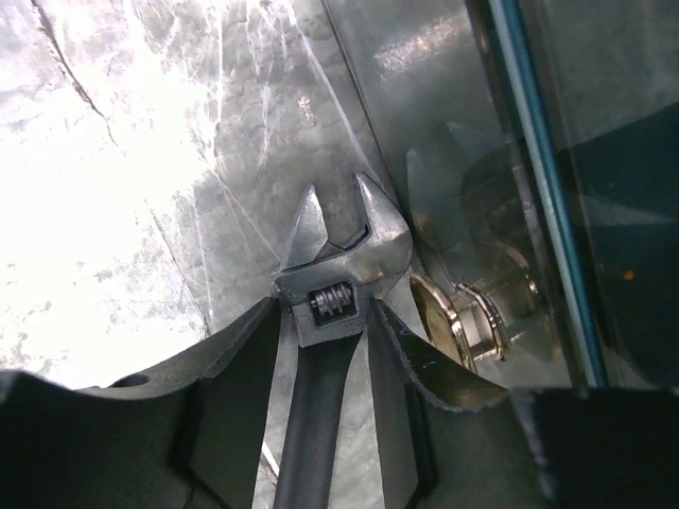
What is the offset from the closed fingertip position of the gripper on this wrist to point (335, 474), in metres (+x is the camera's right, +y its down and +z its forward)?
(0.005, 0.077, 0.030)

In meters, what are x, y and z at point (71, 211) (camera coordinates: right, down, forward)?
(-0.084, -0.014, 0.130)

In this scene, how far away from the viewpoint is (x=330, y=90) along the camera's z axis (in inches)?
5.39

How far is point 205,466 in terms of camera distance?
71 millimetres

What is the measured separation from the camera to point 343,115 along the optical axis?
14.0 centimetres

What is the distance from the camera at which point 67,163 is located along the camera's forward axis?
126 mm

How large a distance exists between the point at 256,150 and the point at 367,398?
108mm

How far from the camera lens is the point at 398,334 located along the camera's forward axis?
0.346ft

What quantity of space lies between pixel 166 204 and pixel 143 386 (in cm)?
8.0

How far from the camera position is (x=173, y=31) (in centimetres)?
12.3

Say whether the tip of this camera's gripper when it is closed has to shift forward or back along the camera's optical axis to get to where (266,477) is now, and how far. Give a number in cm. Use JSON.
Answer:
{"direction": "forward", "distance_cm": 2.2}

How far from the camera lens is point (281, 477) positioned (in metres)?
0.157

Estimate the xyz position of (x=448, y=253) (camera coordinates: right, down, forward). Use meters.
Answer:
(0.035, -0.001, 0.134)

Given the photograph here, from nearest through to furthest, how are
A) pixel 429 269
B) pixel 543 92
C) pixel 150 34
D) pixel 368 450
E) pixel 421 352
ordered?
pixel 543 92 → pixel 421 352 → pixel 150 34 → pixel 429 269 → pixel 368 450

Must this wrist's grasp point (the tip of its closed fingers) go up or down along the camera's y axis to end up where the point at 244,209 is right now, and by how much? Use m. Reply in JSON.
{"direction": "up", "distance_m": 0.034}

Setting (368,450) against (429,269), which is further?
(368,450)

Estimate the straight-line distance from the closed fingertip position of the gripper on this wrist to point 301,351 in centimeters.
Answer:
2.0

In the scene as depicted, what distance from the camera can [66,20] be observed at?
0.383ft

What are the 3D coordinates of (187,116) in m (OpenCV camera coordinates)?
(-0.047, -0.044, 0.130)

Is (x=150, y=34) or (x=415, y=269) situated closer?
(x=150, y=34)

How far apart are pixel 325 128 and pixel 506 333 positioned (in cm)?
8.6

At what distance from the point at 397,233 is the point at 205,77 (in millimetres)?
80

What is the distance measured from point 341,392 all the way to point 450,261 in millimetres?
65

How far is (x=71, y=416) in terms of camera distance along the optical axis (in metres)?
0.040

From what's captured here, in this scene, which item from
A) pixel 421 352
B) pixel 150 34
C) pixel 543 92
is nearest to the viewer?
pixel 543 92

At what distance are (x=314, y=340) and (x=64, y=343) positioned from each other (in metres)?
0.085
